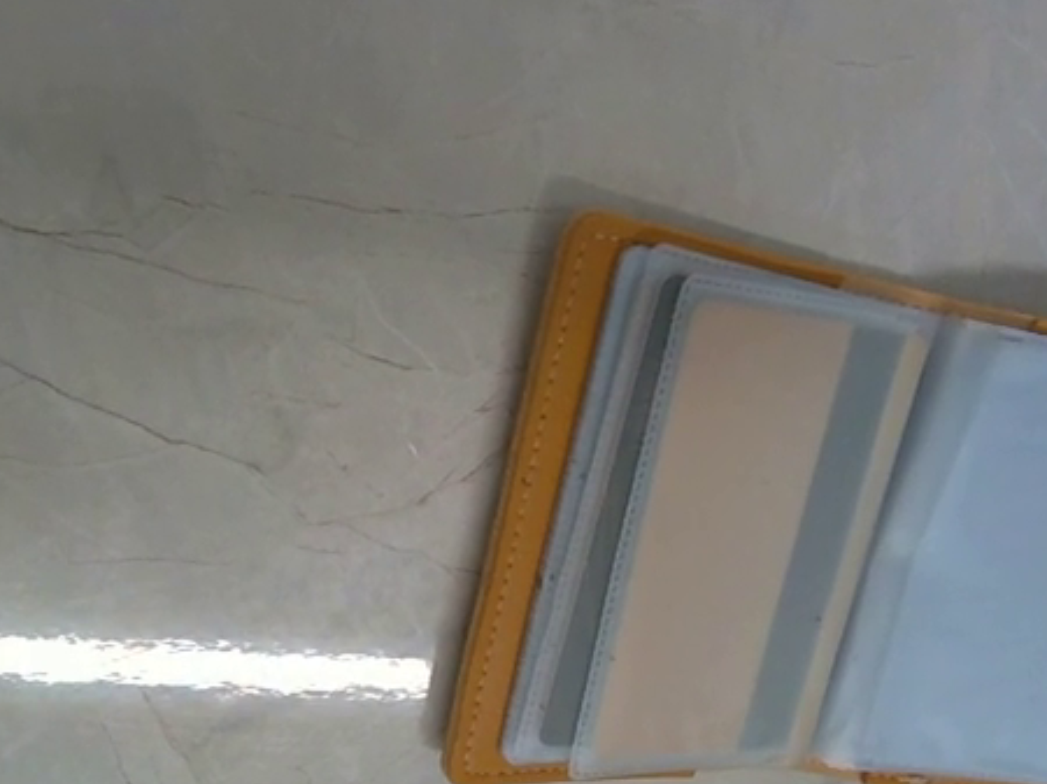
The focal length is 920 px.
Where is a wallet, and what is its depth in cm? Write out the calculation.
Position in the image: (836, 522)
Opposite edges: (798, 766), (908, 290)
Size in pixels = sqrt((908 - 798)^2 + (766 - 290)^2) = 489 px
Real size ≈ 9.8 cm
Distance from the camera = focal length * real size / size in pixels = 920 * 9.8 / 489 = 18.4 cm
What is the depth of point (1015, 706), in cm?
20.0
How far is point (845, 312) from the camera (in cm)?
16.0
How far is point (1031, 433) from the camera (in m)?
0.177
